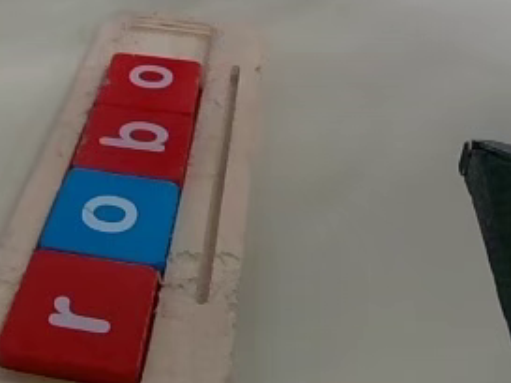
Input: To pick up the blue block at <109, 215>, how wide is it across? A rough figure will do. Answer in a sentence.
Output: My estimate is 33 mm.
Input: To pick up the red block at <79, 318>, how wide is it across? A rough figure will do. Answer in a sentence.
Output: My estimate is 33 mm.
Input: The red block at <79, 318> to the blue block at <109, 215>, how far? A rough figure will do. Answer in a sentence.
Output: I get 35 mm.
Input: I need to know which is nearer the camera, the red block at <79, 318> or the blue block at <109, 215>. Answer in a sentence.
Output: The red block is nearer the lens.
